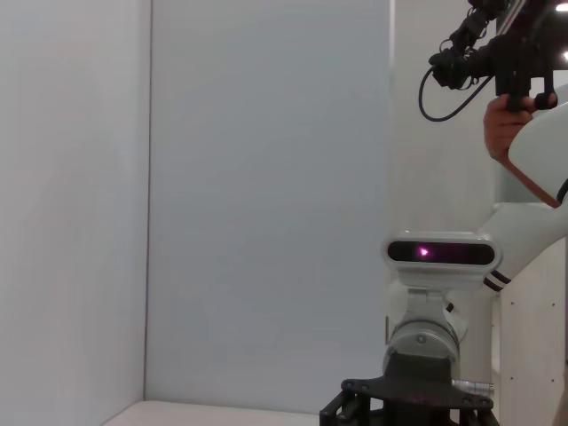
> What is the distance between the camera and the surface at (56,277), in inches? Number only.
25.1
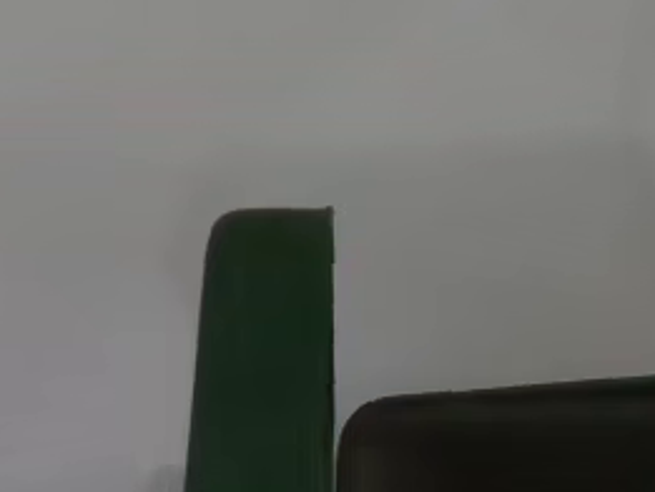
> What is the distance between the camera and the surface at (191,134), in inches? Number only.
11.8
